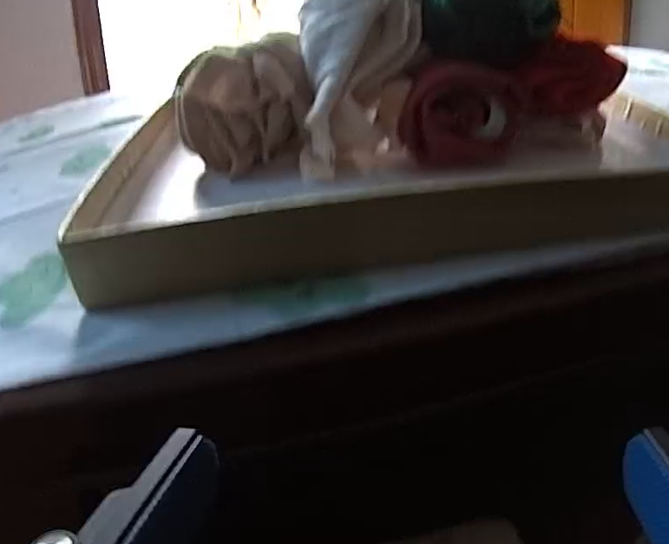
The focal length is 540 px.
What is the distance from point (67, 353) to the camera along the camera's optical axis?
16.0cm

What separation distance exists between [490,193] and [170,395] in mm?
123

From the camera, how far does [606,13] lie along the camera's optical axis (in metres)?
0.858

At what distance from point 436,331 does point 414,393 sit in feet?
0.086

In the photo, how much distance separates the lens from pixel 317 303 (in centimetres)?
16.9

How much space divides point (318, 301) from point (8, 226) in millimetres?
213

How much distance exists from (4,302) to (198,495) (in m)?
0.148

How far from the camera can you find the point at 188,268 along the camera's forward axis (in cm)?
17.8

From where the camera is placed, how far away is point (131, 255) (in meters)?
0.173

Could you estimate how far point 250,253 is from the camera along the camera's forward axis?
0.582 ft

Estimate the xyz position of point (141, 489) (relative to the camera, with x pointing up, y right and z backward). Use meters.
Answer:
(-0.039, -0.037, -0.088)

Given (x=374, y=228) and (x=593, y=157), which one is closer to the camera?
(x=374, y=228)

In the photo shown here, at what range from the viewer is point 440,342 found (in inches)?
6.55

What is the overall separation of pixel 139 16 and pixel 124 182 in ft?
8.760

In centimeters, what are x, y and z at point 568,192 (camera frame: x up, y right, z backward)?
(3.0, 8.4, -17.8)

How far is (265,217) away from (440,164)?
0.396ft

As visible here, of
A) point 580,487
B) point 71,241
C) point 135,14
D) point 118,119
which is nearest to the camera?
point 71,241

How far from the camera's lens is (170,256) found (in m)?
0.175

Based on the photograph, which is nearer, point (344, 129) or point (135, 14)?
point (344, 129)

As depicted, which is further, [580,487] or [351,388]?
[580,487]

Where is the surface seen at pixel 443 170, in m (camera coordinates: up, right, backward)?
(0.051, 0.054, -0.257)

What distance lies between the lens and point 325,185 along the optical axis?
10.09 inches

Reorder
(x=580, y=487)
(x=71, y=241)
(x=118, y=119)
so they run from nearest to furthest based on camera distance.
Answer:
(x=71, y=241) < (x=580, y=487) < (x=118, y=119)
